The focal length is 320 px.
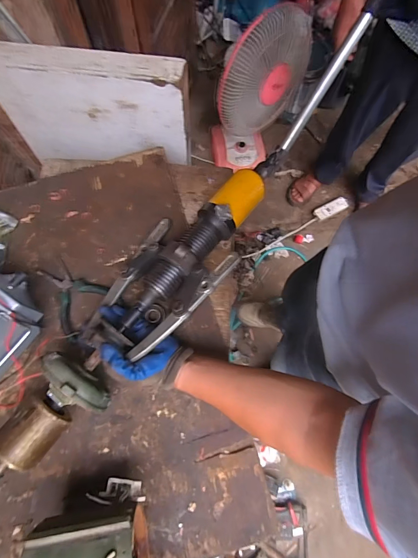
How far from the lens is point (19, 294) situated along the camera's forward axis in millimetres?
467

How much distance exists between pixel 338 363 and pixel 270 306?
0.902 m

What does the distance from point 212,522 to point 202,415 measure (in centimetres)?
14.7

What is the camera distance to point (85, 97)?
0.592m

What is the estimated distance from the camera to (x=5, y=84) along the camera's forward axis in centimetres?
58.4

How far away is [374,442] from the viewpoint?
0.257 meters

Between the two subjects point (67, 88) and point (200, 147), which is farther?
point (200, 147)

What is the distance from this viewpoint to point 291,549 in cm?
116.7

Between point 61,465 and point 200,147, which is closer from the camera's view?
point 61,465

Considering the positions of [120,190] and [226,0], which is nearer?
[120,190]

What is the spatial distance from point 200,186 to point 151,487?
519mm

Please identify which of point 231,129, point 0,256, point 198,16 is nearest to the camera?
point 0,256

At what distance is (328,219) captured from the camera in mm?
1430

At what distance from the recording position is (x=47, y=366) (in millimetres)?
426

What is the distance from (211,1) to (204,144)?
1.927 feet

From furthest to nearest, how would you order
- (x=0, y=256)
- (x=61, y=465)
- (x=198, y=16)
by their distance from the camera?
(x=198, y=16)
(x=0, y=256)
(x=61, y=465)

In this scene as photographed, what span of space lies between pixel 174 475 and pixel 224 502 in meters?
0.084

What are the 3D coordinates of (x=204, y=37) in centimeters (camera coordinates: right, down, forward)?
(-2.0, -109.7, 147.3)

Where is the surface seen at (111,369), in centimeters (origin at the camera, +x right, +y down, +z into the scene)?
(-13.3, 12.3, 44.1)

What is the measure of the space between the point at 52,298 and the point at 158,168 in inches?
12.03

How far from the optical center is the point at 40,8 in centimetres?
72.2

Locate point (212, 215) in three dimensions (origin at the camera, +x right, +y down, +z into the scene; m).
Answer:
(0.006, -0.104, 0.534)

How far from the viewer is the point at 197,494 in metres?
0.489
